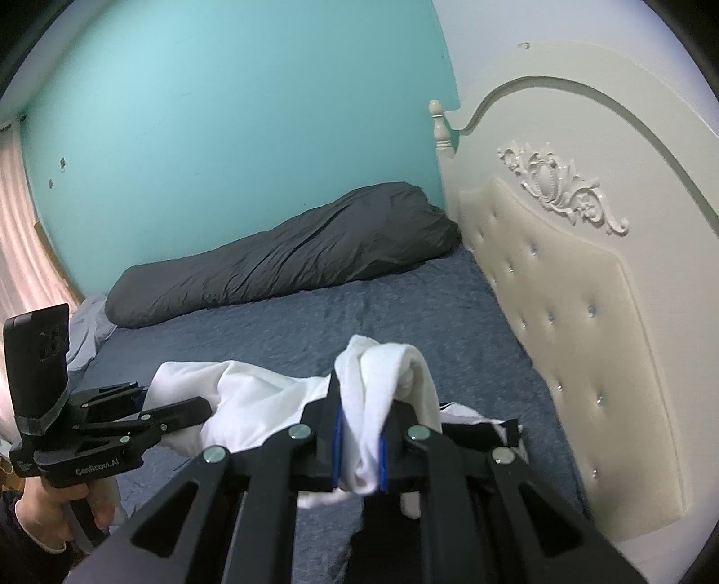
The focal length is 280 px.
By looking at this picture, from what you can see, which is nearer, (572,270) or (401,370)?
(401,370)

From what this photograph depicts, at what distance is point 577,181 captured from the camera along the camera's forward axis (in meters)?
0.272

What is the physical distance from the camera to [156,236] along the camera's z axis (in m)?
1.217

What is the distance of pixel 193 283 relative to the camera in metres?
1.077

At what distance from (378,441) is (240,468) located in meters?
0.045

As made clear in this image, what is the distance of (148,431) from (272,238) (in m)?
1.035

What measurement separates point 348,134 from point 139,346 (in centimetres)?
127.2

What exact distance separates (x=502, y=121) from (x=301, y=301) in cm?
83.6

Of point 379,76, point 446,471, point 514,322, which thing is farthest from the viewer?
point 379,76

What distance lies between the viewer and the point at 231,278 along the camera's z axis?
1048 millimetres

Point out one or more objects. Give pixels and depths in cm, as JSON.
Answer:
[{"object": "teal wall", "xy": [225, 112], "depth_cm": 84.6}]

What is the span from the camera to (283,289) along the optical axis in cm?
103.3

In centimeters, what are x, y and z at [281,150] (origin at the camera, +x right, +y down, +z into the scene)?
(-31.3, -64.5, 96.1)

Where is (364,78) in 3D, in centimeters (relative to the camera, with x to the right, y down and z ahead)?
(2.1, -85.6, 76.6)

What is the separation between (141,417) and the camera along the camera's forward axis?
130mm

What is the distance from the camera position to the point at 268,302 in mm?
1036

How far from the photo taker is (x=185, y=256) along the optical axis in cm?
128.3
